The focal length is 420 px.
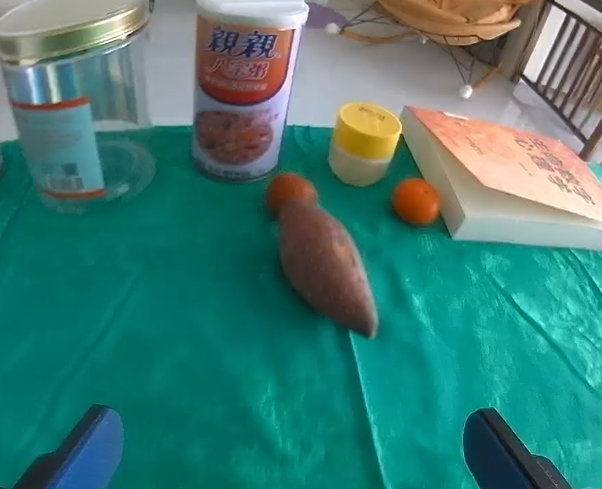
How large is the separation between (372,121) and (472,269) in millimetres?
121

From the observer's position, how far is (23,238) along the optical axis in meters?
0.223

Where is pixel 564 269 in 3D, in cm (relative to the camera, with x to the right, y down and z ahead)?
(20.9, 1.4, 28.7)

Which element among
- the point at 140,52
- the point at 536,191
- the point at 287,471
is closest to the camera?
the point at 287,471

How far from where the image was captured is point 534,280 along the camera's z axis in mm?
271

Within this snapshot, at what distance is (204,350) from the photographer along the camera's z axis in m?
0.197

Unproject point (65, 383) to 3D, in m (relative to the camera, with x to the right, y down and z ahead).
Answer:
(-0.114, 0.064, 0.171)

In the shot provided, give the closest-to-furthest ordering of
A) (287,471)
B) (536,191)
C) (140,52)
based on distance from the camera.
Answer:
(287,471), (140,52), (536,191)

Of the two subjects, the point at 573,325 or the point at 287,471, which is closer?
the point at 287,471

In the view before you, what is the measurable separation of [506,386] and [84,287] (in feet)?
0.799

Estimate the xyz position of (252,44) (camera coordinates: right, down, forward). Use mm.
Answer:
(-26, -111, 213)

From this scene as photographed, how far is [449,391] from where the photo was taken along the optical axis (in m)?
0.203

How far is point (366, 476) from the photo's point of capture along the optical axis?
0.167 metres

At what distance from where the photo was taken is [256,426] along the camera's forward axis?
0.176 m

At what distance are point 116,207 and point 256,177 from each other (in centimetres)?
9.6

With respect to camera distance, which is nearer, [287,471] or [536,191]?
[287,471]

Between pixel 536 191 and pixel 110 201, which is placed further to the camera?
pixel 536 191

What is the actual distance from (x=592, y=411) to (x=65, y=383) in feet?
0.998

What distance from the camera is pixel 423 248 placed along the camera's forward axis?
10.65 inches

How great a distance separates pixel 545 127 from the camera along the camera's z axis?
5.803ft

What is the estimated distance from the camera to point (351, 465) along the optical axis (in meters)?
0.170

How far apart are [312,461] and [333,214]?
0.523ft

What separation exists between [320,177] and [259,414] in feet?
0.585
